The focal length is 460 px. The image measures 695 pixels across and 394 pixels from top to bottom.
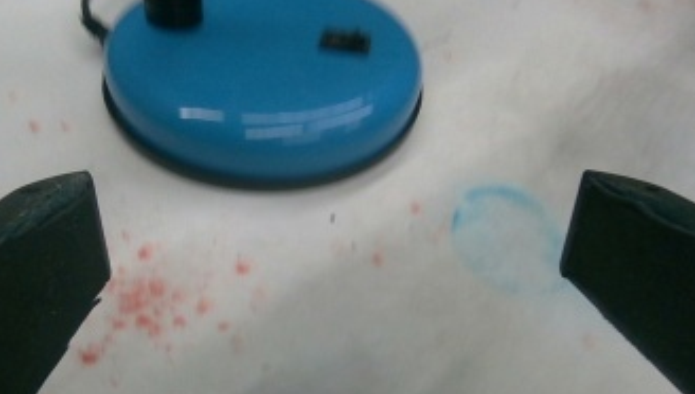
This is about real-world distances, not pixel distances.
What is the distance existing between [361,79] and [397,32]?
0.04m

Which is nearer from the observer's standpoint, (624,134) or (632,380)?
(632,380)

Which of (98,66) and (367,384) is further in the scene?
(98,66)

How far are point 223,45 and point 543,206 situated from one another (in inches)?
5.75

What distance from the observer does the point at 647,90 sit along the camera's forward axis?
256 millimetres

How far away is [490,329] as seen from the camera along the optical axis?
0.486 ft

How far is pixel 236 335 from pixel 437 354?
61 mm

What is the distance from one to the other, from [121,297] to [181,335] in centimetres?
2.4

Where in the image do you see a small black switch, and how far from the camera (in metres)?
[344, 39], 0.204 metres

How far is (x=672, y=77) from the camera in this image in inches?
10.54

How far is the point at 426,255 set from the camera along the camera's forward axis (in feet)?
0.54

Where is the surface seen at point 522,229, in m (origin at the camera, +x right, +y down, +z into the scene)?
(0.065, 0.013, 0.179)

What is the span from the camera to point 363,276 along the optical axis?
0.509ft

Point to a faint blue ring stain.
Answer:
(503, 234)

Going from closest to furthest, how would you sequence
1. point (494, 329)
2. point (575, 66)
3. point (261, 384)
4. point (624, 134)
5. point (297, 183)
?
point (261, 384), point (494, 329), point (297, 183), point (624, 134), point (575, 66)

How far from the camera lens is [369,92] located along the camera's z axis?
0.18 metres

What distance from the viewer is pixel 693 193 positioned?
20.5cm

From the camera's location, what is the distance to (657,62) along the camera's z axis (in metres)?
0.28

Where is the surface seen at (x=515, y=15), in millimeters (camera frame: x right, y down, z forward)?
(103, -111, 296)
